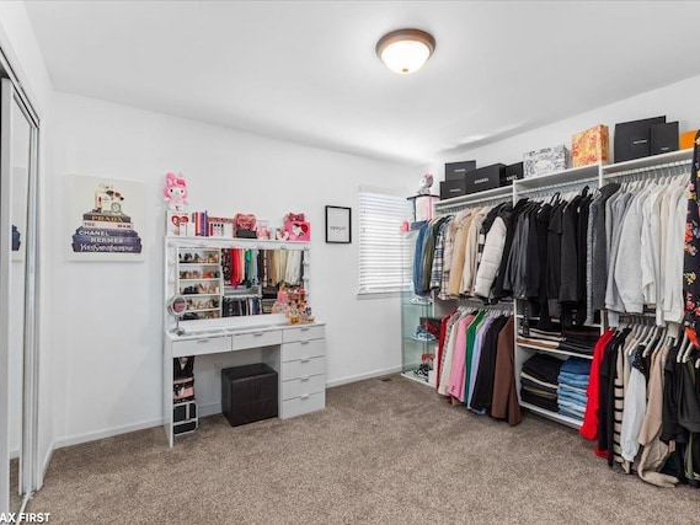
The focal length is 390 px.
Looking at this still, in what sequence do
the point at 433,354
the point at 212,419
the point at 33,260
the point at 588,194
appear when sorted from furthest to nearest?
the point at 433,354, the point at 212,419, the point at 588,194, the point at 33,260

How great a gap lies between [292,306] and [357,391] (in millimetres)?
1073

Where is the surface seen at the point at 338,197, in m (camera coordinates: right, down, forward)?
(-0.11, -0.68, 4.08)

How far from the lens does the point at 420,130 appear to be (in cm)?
349

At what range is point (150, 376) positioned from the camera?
3074 mm

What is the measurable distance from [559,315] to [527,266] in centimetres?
40

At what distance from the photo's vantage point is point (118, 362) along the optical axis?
2948mm

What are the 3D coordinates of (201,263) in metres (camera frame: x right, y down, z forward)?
(-1.23, 0.01, 3.24)

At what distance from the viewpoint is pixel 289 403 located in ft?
10.5

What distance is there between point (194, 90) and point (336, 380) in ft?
9.50

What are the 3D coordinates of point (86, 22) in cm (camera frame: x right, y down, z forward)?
(-133, -122, 200)

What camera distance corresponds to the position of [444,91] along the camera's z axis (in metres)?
2.73

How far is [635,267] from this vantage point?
228 cm

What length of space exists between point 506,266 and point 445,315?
1.34 metres

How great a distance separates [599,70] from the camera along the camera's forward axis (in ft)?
7.96

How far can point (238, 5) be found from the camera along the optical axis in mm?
1855

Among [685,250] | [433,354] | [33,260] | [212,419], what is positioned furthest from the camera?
[433,354]

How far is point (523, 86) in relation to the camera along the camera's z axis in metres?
2.65

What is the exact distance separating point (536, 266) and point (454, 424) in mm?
1365

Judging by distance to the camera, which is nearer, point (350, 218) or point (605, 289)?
point (605, 289)

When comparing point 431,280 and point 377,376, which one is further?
point 377,376

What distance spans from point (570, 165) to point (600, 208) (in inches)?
27.0

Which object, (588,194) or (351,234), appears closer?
(588,194)
